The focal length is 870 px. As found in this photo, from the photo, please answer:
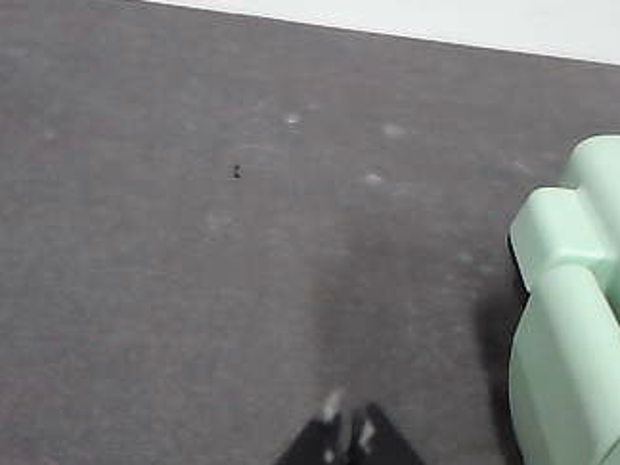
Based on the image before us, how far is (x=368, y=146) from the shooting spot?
0.517 metres

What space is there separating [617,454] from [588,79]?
519 mm

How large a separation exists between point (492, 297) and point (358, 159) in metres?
0.139

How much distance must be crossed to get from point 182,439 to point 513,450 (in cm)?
11.7

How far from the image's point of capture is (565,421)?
0.245m

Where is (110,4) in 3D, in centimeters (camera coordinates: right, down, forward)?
(-15.3, -17.5, 67.4)

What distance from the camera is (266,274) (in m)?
0.386

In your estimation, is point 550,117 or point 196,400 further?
point 550,117

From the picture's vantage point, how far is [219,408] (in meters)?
0.310

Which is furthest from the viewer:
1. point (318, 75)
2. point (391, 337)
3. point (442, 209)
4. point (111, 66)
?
point (318, 75)

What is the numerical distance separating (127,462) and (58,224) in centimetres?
14.7

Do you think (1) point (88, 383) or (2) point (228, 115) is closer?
(1) point (88, 383)

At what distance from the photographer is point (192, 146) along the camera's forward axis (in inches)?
19.09

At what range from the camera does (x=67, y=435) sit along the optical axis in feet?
0.953

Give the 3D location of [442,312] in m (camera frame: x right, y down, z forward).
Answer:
(0.058, 0.035, 0.379)

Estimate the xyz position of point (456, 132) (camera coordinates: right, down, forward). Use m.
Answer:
(0.094, -0.064, 0.552)

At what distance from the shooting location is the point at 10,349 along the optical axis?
0.323 meters

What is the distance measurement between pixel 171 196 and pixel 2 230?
0.267ft

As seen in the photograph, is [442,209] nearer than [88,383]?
No

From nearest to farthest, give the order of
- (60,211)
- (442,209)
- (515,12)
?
(60,211), (442,209), (515,12)

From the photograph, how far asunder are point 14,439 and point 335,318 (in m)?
0.135

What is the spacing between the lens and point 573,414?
0.239 m

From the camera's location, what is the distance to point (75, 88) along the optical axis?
0.528m
